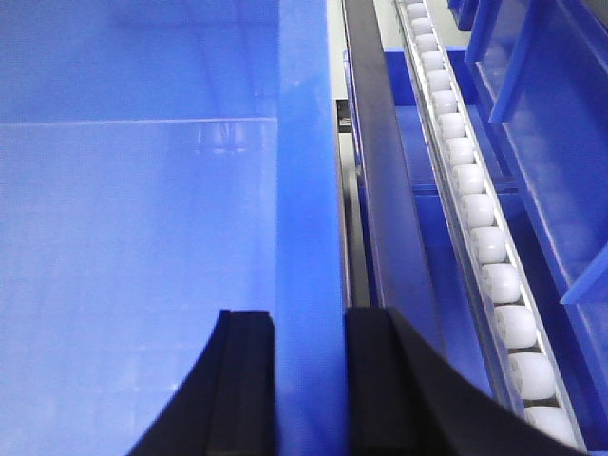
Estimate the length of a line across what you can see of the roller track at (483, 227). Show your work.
Physical size ≈ 4.9 cm
Edge pixels: (452, 238), (504, 220)
Size in the image = √((504 - 452)² + (238 - 220)²) = 55 px
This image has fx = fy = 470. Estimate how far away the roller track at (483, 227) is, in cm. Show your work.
Depth = focal length × physical size / size in the image = 470 × 4.9 / 55 = 41.9 cm
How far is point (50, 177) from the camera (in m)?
0.305
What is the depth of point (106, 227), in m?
0.280
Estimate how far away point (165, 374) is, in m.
0.253
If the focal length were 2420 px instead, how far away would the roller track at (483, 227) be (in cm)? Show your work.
Depth = focal length × physical size / size in the image = 2420 × 4.9 / 55 = 215.6 cm
